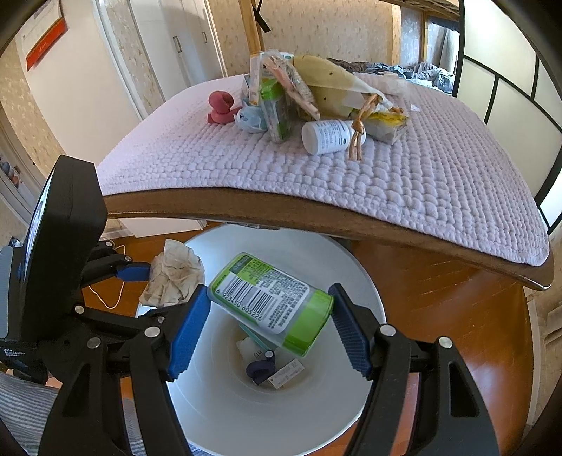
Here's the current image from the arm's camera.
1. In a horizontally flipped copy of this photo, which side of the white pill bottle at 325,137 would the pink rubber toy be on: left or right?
right
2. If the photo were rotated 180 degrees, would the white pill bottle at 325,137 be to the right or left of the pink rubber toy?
left
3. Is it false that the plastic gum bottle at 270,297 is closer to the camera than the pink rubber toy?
no
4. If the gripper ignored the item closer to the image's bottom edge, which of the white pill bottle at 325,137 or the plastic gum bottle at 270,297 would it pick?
the white pill bottle
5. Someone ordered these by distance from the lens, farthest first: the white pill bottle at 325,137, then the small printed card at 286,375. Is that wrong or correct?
wrong
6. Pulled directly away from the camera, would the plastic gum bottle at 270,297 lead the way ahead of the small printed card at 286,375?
no
